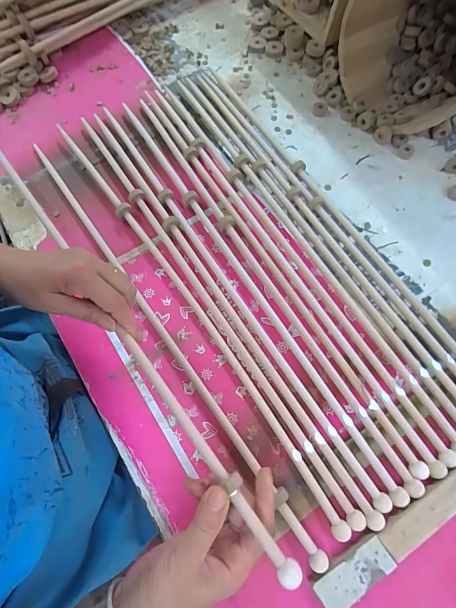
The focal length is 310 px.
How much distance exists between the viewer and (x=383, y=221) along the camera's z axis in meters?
0.476

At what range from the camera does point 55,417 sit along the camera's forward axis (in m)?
0.316

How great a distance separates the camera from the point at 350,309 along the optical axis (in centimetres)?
42.2

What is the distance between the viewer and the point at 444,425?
361mm

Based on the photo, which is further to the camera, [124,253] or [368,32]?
[368,32]

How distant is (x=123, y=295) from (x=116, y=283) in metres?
0.016

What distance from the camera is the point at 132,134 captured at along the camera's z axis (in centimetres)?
52.7

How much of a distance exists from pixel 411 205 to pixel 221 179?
0.945 feet

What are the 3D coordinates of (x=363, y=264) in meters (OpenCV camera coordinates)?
(0.189, -0.054, 0.450)

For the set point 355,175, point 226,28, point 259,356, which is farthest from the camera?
point 226,28

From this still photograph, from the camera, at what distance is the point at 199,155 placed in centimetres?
49.9

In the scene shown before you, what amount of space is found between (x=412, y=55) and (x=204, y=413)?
0.672 metres

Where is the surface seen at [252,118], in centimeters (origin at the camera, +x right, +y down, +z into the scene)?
(4.0, -31.9, 55.5)

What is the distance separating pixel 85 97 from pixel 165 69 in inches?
6.32

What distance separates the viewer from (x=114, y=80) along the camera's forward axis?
591 millimetres

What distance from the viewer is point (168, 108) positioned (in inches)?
21.97

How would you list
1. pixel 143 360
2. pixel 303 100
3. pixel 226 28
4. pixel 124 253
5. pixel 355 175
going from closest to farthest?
1. pixel 143 360
2. pixel 124 253
3. pixel 355 175
4. pixel 303 100
5. pixel 226 28

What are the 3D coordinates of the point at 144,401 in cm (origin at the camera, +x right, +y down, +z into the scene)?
(-10.4, 12.1, 36.9)

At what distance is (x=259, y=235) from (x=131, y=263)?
19.1 centimetres

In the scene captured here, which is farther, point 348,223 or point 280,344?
point 348,223

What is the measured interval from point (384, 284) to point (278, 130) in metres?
0.316

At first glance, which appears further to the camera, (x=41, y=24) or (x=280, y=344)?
(x=41, y=24)

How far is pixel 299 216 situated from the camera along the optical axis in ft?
1.560
